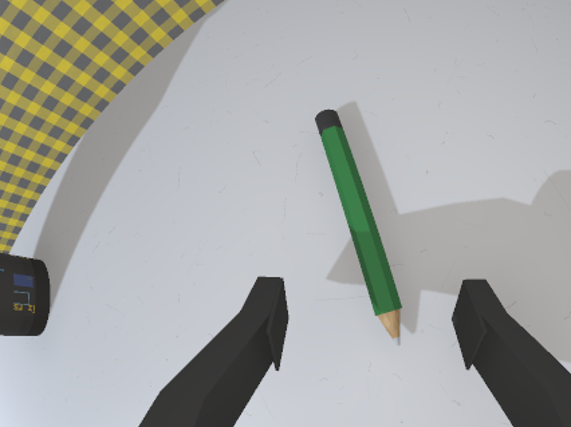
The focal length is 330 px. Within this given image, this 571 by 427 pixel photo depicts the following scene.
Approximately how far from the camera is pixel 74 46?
1.329 feet

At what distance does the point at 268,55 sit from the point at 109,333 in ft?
0.650

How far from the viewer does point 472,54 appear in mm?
134

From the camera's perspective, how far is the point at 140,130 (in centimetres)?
21.4

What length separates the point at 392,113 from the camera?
0.142 m

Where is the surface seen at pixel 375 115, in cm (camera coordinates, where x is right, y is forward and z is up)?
(4.1, 14.5, 4.7)

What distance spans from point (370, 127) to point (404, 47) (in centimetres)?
5.4

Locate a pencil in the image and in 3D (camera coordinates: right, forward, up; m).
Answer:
(361, 224), at (0.029, 0.123, -0.004)

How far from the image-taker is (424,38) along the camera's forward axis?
0.482ft

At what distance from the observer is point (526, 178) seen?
0.361 feet

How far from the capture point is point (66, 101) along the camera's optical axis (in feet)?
1.542

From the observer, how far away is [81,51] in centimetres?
42.0

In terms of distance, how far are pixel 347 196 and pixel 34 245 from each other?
30.2 centimetres

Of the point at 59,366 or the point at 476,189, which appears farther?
the point at 59,366

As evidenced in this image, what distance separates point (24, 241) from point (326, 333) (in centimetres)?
32.6

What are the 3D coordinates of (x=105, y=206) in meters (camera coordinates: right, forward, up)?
(-0.129, 0.209, 0.008)
